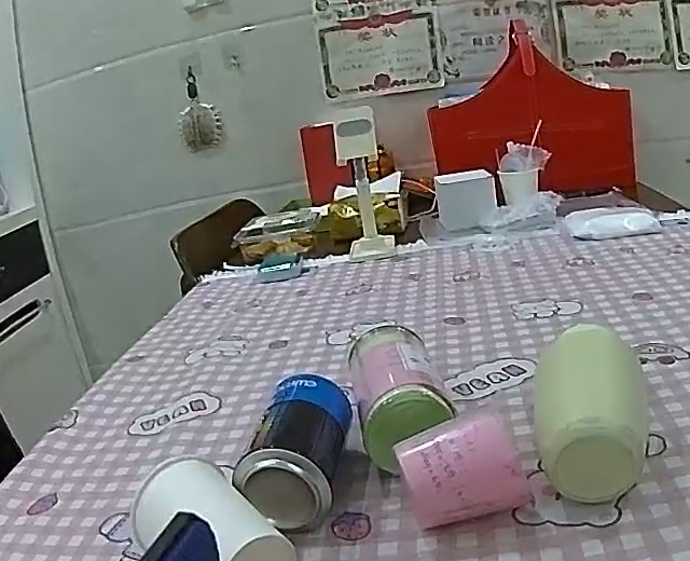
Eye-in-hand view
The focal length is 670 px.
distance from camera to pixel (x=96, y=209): 169.9 cm
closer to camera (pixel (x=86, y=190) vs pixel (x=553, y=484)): pixel (x=553, y=484)
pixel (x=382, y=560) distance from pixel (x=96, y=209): 153.9 cm
